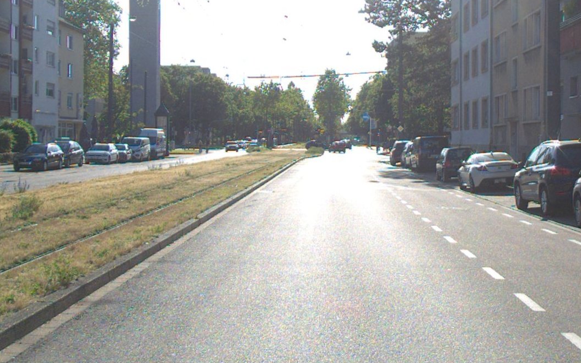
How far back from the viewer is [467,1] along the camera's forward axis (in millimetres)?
57838

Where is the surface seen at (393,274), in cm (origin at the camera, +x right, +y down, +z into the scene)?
(132, 112, 1132)

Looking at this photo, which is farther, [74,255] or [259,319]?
[74,255]

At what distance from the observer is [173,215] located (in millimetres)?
18879

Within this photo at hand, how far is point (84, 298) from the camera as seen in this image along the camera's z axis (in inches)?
359

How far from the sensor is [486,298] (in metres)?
9.43

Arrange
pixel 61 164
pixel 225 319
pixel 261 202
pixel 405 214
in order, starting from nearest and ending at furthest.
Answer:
1. pixel 225 319
2. pixel 405 214
3. pixel 261 202
4. pixel 61 164

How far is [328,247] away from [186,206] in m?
7.15

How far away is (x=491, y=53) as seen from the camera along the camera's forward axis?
162ft

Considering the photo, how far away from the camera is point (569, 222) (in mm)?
19515

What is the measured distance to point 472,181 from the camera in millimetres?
31092

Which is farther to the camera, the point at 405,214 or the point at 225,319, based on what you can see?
the point at 405,214

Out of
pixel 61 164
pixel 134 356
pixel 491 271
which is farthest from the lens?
pixel 61 164

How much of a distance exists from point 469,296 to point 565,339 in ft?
7.50

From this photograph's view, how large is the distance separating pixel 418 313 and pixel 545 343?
173 cm

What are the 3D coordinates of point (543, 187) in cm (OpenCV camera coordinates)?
(591, 14, 2049)

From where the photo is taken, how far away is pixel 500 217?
20.8 metres

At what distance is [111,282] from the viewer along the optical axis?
1013cm

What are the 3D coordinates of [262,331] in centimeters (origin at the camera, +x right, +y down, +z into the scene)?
(-25, 125, 791)

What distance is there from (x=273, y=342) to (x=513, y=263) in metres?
6.03

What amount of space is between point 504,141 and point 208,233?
3259cm

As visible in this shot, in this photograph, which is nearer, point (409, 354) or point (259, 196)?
point (409, 354)

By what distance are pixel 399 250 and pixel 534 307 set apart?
514cm
